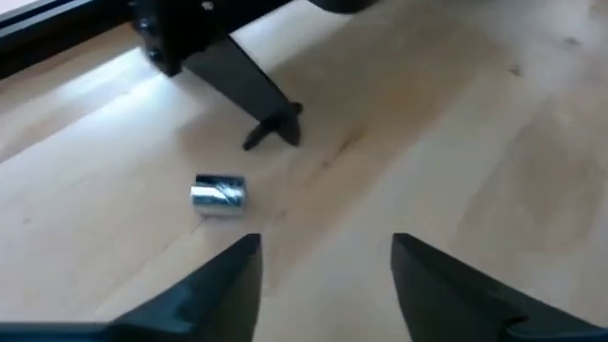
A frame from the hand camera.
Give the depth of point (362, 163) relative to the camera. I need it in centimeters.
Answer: About 17.9 cm.
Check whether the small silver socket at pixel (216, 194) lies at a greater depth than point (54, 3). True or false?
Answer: false
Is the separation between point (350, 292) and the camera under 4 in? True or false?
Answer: false
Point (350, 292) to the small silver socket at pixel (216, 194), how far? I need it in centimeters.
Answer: It comes to 6.5 cm.
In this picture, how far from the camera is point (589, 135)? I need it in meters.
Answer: I'd estimate 0.205 m.
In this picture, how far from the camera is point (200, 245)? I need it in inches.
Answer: Close to 5.8 in.
